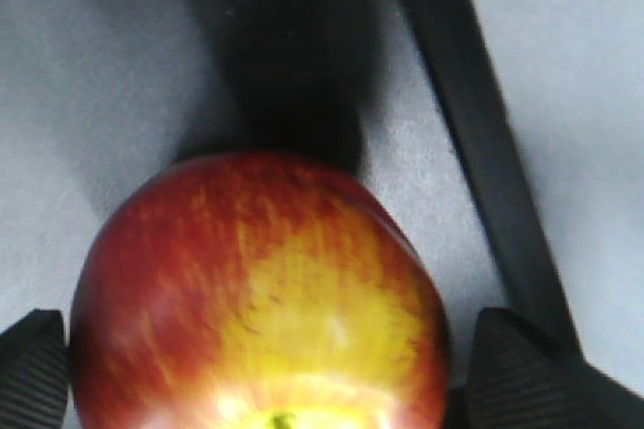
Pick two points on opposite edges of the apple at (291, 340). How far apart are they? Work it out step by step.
Physical span ≈ 6.8 cm
Edges: (71, 340), (446, 340)
Apparent span = 446 − 71 = 375 px
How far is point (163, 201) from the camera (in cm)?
12.1
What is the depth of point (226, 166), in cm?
12.5
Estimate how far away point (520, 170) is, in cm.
14.9
